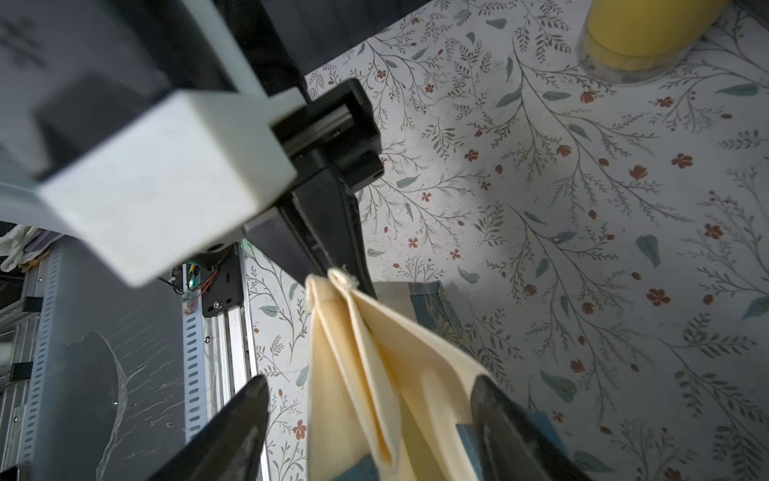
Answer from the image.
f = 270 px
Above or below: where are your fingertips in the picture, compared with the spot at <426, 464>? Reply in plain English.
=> The fingertips appear above the spot at <426, 464> in the picture.
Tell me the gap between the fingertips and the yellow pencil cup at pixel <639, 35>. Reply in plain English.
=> The yellow pencil cup at pixel <639, 35> sits 15.7 inches from the gripper's fingertips.
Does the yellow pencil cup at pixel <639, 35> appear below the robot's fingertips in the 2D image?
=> No.
